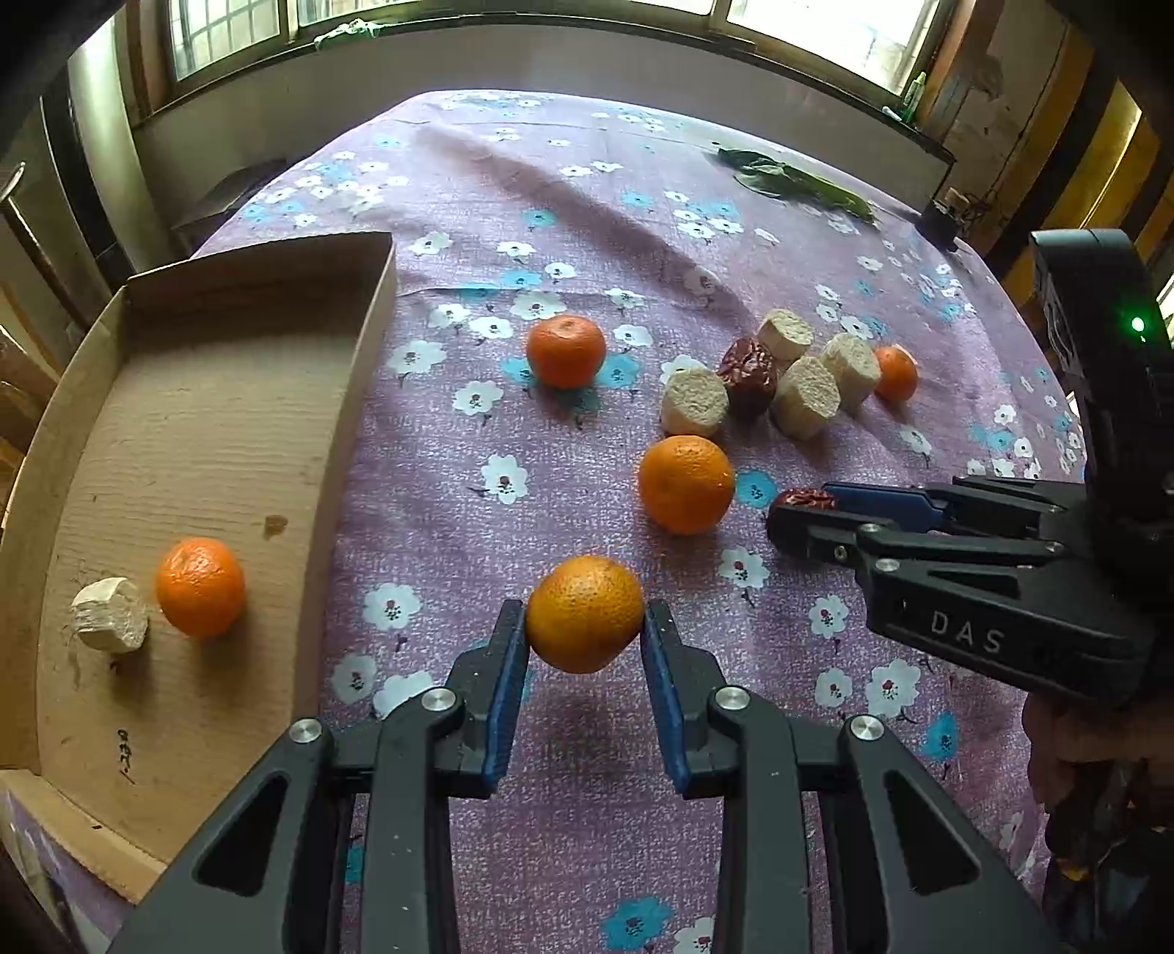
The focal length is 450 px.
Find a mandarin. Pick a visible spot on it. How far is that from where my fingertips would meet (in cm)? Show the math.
Where the fingertips would meet: pixel (585, 612), depth ≈ 13.1 cm
Mandarin: pixel (587, 613), depth ≈ 10.5 cm
Ahead = object depth - fingertip depth = 10.5 - 13.1 = -2.6 cm
Right of the fingertips ≈ 0.1 cm
Down from the fingertips ≈ -0.7 cm
Total distance = √(ahead² + right² + down²) = √((-2.6)² + 0.1² + (-0.7)²) = 2.7 cm
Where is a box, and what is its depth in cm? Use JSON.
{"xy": [343, 410], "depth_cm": 14.2}
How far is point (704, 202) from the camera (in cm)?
30.9
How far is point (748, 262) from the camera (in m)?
0.27
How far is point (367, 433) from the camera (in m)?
0.17
